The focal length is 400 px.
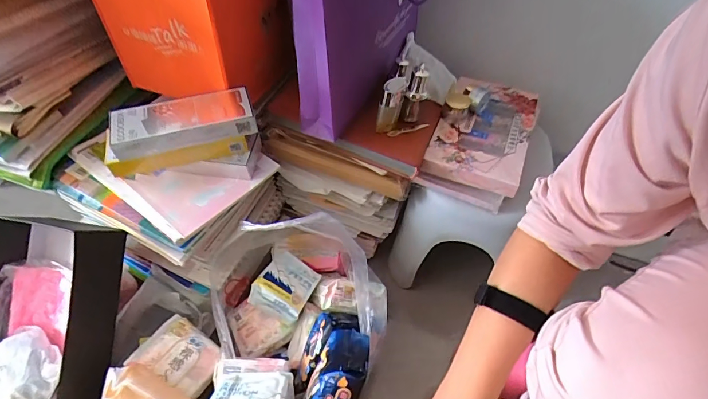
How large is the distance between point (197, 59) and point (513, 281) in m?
0.501

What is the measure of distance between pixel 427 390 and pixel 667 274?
0.511 m

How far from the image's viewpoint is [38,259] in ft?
2.049

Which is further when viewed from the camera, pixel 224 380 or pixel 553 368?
pixel 224 380

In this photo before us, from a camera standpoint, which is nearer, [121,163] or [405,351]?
[121,163]

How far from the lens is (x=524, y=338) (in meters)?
0.383

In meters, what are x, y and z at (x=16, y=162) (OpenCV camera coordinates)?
(-0.482, -0.053, 0.567)

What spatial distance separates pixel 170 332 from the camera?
0.586 meters

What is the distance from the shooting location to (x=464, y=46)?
876 millimetres

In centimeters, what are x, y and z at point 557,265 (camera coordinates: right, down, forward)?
(19.7, 6.4, 38.4)

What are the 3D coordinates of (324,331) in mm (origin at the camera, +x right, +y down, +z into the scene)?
(-43, 191, 574)

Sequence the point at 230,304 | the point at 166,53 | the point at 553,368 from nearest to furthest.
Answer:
the point at 553,368 < the point at 166,53 < the point at 230,304

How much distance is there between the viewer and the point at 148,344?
580 millimetres

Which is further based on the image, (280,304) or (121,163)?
(280,304)

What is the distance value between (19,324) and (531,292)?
736 millimetres

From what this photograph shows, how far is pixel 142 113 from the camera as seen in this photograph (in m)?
0.533

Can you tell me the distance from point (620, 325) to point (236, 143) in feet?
1.591

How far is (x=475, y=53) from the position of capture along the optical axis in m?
0.933

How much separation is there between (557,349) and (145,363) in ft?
1.771

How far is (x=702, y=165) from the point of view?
25.8cm

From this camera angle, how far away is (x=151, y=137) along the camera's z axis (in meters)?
0.516

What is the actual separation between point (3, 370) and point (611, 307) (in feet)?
2.329

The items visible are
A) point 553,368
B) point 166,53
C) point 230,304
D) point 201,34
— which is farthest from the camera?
point 230,304
